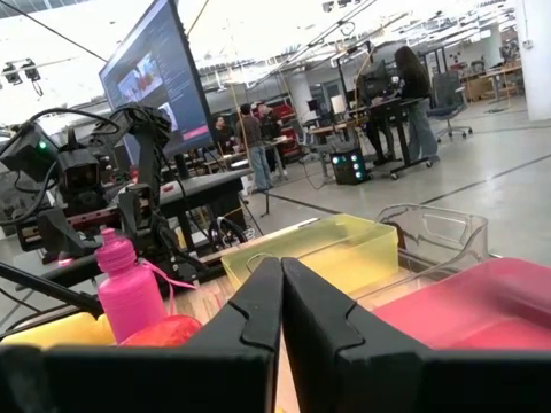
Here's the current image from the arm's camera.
- left/right distance from the fingertips to the pink bottle
In millimeters, please. Return JSON. Count right as positive.
- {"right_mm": -142}
- Based on the wrist camera, what up or down move of the end effector aligns it with the pink bottle (millimeters)? Return JSON. Positive means down.
- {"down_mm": 192}
- How far ahead of the fingertips, in the direction they point, is the pink bottle (millimeters)? Return JSON.
- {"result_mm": 267}
